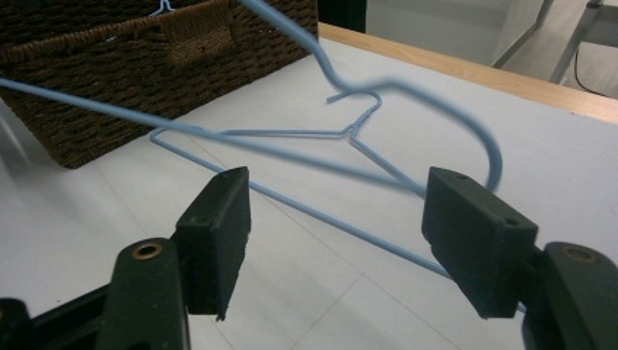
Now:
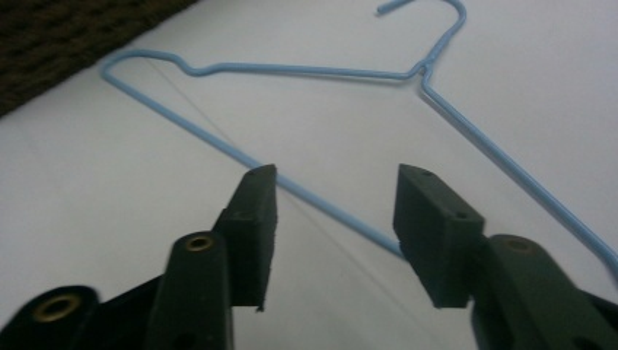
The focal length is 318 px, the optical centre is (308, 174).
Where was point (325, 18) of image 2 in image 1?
[295, 105]
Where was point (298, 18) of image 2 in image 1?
[277, 105]
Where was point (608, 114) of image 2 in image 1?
[461, 149]
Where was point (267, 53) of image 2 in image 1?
[257, 124]
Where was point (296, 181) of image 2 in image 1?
[271, 190]
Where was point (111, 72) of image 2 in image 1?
[157, 137]
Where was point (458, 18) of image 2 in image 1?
[376, 102]
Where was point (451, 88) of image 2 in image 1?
[369, 139]
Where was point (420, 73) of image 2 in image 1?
[350, 131]
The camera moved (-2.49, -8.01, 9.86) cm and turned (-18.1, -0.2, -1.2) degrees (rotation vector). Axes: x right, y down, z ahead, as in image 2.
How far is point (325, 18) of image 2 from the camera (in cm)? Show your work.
Same point in image 1: (295, 105)
Lens distortion: small
Without the rotation = (295, 105) rotated by (18.1, 0.2, 1.2) degrees = (297, -12)
Disparity in y = -12 - 18 = -30 px
Pixels from centre = -12 - 174 = -186 px
Depth = (focal length * move down - pixels from centre * move ahead) / disparity = (318 * (-8.01) - (-186) * 9.86) / (-30) = (-2547.18 - (-1833.96)) / (-30) = -713.22 / (-30) = 23.8 cm
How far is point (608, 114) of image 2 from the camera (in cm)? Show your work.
Same point in image 1: (461, 149)
Lens distortion: small
Without the rotation = (461, 149) rotated by (18.1, 0.2, 1.2) degrees = (476, 45)
Disparity in x = 476 - 608 = -132 px
Pixels from centre = 476 - 308 = 168 px
Depth = (focal length * move right - pixels from centre * move ahead) / disparity = (318 * (-2.49) - 168 * 9.86) / (-132) = (-791.82 - 1656.48) / (-132) = -2448.3 / (-132) = 18.5 cm
